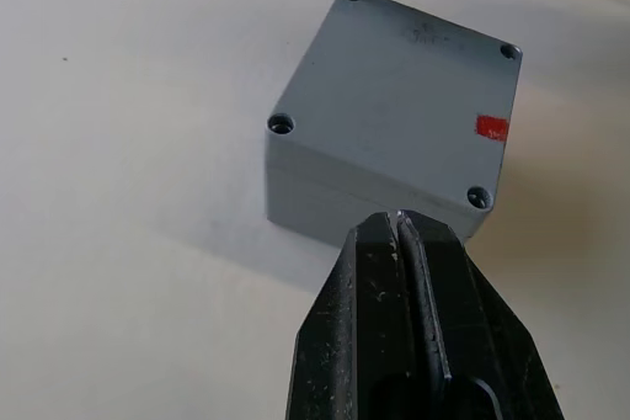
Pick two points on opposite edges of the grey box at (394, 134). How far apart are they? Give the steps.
Physical span ≈ 7.0 cm
Endpoints: (283, 93), (499, 173)
Apparent span = √((499 - 283)² + (173 - 93)²) = 230 px
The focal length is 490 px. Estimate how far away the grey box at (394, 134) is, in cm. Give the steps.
Distance = focal length × physical span / apparent span = 490 × 7.0 / 230 = 14.9 cm
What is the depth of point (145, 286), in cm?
16.3
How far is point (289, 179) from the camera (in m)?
0.153
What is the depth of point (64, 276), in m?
0.160
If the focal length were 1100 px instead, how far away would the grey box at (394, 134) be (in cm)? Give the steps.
Distance = focal length × physical span / apparent span = 1100 × 7.0 / 230 = 33.5 cm
